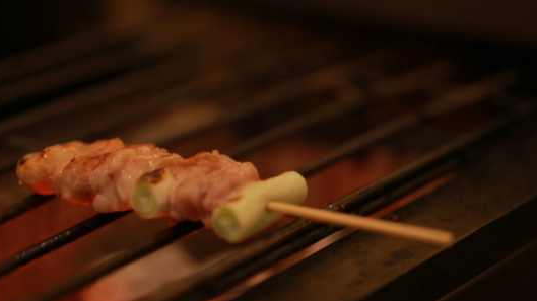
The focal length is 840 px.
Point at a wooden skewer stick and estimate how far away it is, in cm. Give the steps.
Pixel: (364, 223)
Edges: (267, 205), (452, 239)
Size in pixels = sqrt((452 - 267)^2 + (239 - 205)^2) = 188 px
True size: about 5.2 cm
Distance = focal length * true size / size in pixels = 840 * 5.2 / 188 = 23.2 cm
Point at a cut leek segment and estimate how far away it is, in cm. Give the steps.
Pixel: (255, 205)
Edges: (214, 231), (304, 178)
Size in pixels = sqrt((304 - 214)^2 + (231 - 178)^2) = 104 px
True size: about 3.1 cm
Distance = focal length * true size / size in pixels = 840 * 3.1 / 104 = 25.0 cm
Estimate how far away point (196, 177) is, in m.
0.26
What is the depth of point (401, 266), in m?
0.26
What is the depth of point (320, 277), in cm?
25.4
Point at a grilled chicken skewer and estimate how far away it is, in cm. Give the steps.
Pixel: (185, 190)
Edges: (20, 162), (450, 235)
Size in pixels = sqrt((450 - 20)^2 + (235 - 162)^2) = 436 px
True size: about 13.8 cm
Distance = focal length * true size / size in pixels = 840 * 13.8 / 436 = 26.6 cm
